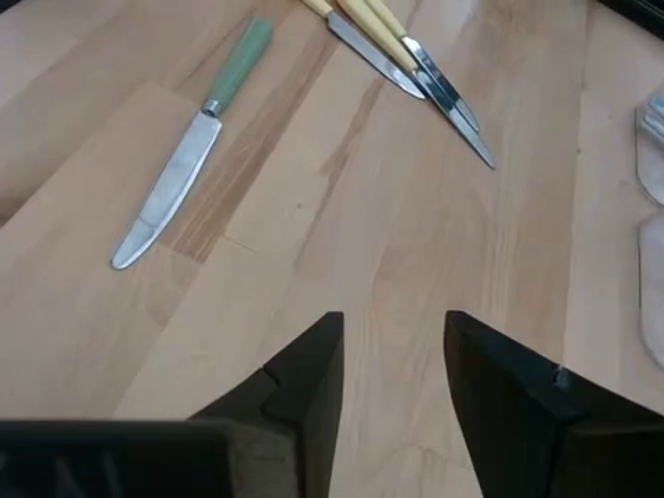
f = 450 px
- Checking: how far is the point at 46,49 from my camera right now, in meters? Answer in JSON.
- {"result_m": 0.278}
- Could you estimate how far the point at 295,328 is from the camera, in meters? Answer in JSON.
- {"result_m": 0.245}
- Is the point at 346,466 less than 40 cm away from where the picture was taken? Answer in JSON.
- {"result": true}
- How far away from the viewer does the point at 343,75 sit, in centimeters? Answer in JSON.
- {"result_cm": 34.8}
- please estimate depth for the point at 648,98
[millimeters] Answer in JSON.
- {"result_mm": 469}
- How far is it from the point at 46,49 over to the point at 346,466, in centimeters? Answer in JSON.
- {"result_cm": 29.9}
